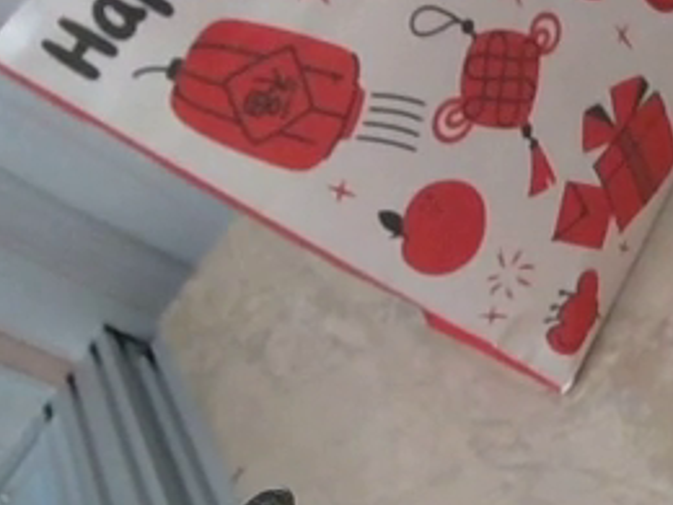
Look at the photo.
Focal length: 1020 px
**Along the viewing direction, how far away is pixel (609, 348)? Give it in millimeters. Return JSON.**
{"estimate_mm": 427}

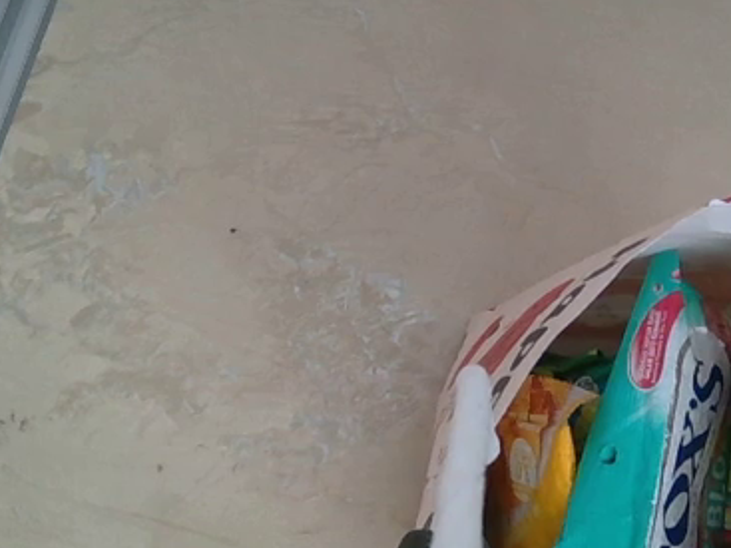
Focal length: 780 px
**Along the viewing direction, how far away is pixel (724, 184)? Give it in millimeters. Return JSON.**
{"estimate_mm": 431}

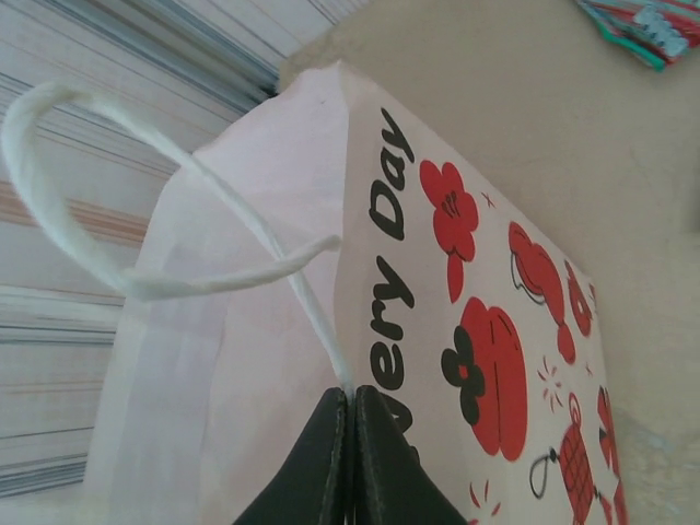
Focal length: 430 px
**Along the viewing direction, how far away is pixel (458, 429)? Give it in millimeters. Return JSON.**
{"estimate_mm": 123}

